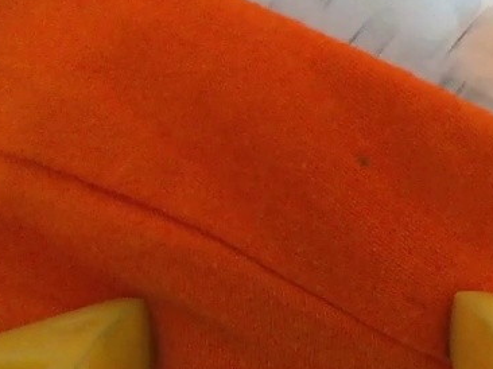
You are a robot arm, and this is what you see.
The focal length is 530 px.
> The orange cloth near (88, 127) left or right of gripper?
left
> I need the gripper to get closer to the orange cloth near (88, 127). In the image, should it go down or up?
up
